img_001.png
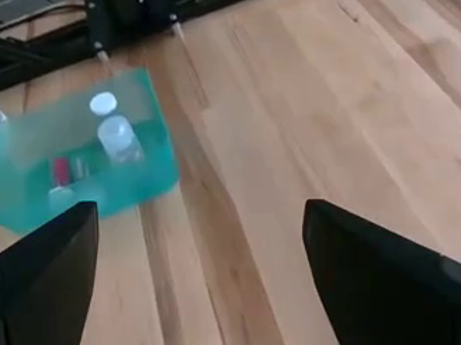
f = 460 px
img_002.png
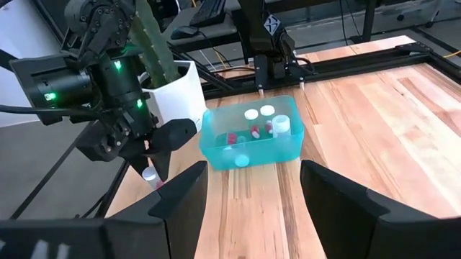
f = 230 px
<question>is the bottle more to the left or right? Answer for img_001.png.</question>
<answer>left</answer>
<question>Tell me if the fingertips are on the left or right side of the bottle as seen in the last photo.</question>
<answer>right</answer>
